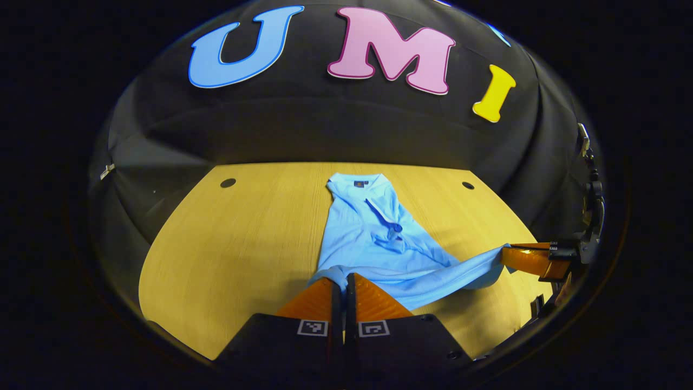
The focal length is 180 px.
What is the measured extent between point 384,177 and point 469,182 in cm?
38.3

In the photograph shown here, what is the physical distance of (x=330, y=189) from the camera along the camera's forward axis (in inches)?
17.25

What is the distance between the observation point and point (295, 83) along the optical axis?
0.330m

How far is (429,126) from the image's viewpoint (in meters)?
0.461

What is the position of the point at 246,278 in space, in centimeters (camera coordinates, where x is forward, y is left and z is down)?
(22.4, 16.3, 15.0)

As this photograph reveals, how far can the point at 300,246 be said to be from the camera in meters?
0.296

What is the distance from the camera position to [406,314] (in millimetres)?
72

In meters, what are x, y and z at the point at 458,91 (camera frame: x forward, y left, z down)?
(0.357, -0.358, -0.386)

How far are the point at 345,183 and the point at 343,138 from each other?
0.158m

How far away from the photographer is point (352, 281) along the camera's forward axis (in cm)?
11.8

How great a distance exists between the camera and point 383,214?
0.349m

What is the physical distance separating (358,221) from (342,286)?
22.4cm

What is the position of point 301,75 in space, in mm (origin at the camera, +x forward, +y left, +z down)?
(315, 108, -345)

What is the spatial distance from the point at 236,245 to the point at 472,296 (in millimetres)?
451

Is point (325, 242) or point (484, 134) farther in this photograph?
point (484, 134)

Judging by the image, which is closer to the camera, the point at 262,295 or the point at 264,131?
the point at 262,295

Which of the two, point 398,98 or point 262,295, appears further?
point 398,98

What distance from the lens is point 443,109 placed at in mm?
411

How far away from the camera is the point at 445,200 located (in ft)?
1.462

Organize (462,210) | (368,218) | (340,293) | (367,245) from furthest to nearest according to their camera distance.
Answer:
(462,210), (368,218), (367,245), (340,293)

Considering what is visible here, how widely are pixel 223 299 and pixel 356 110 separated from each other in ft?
1.832

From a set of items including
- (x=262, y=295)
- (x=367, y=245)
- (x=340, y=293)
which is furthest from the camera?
(x=367, y=245)

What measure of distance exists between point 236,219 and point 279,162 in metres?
0.295
